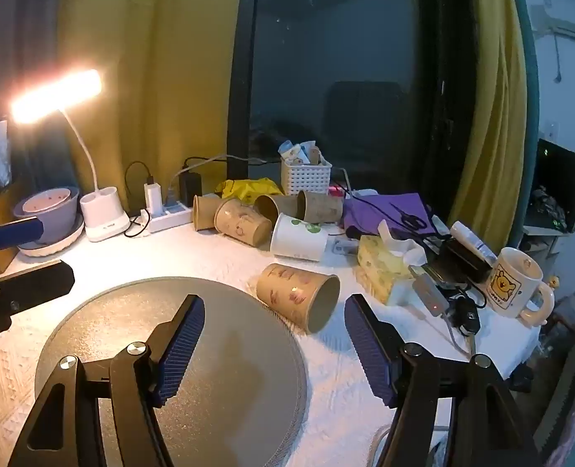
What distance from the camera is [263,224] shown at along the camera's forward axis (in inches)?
16.53

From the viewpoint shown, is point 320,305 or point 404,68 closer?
point 320,305

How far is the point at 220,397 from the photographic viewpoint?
20.0 centimetres

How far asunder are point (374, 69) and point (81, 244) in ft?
3.208

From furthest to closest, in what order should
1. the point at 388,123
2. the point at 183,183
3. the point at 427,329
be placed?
the point at 388,123
the point at 183,183
the point at 427,329

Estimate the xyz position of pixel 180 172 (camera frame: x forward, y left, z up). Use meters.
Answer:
(0.486, 0.218, 0.125)

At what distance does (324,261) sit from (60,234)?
0.500 metres

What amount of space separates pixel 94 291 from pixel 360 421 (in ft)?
1.242

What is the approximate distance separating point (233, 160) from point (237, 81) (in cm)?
19.1

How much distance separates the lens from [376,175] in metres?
0.970

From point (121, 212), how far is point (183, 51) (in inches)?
13.85

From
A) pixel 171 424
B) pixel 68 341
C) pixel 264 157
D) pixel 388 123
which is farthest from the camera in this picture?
pixel 388 123

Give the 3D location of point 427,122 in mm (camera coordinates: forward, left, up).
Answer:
(880, -583, 456)

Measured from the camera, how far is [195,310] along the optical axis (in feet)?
0.321

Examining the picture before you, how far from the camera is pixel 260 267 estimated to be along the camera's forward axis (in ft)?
1.288

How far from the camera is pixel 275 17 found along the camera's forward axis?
0.495 metres

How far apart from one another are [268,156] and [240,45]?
0.298 m

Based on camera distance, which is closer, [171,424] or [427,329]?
[171,424]

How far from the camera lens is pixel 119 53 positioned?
0.312 meters

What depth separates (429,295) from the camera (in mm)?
282

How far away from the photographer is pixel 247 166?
613 millimetres

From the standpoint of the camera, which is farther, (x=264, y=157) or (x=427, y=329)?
(x=264, y=157)

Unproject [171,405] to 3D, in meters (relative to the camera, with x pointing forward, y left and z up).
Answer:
(0.182, 0.105, -0.160)
